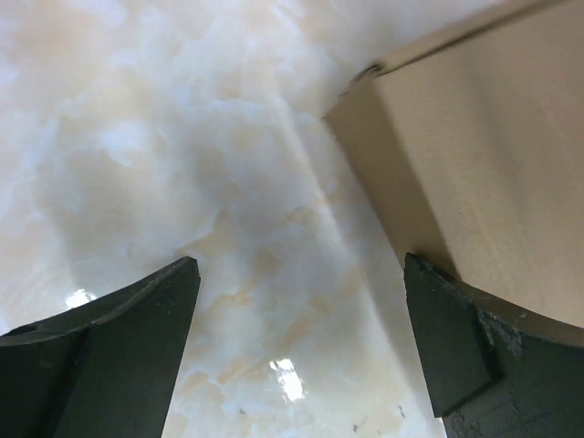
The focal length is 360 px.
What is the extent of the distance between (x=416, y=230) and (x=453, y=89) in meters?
0.05

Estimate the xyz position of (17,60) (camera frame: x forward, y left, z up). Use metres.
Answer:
(0.140, 0.111, 0.063)

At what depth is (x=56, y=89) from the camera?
143mm

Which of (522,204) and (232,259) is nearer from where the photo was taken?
(522,204)

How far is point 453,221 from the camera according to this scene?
11.6 cm

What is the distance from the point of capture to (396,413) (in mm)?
170

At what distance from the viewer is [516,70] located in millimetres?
120

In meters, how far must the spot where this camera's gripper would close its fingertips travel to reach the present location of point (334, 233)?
0.03

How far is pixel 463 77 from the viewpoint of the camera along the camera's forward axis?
0.383ft

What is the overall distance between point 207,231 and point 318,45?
97 millimetres

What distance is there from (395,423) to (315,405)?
4.2 centimetres

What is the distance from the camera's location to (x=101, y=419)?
3.14 inches

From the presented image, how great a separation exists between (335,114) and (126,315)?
0.367 feet

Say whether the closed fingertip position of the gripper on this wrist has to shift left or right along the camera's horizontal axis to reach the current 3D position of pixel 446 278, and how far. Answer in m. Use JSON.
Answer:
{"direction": "right", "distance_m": 0.047}

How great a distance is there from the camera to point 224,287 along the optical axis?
0.16 meters

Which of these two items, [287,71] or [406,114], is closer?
[406,114]

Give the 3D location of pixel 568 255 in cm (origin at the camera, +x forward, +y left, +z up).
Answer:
(12.3, -9.5, -1.3)

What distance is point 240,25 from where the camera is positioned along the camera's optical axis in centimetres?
15.4

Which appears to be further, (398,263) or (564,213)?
(398,263)

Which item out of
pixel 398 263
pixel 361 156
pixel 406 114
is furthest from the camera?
pixel 398 263

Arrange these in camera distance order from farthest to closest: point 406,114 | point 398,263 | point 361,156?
point 398,263, point 361,156, point 406,114

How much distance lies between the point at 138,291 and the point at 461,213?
0.10 m

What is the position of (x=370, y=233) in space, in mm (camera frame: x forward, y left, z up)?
(166, -34, -6)

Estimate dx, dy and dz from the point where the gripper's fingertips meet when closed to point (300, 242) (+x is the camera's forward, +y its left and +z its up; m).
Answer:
(0.011, -0.001, 0.009)

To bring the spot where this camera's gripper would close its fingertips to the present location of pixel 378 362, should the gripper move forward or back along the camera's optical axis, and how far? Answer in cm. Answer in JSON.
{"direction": "forward", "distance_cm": 1.9}

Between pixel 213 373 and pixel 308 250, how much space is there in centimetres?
6.8

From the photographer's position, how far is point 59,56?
0.14 meters
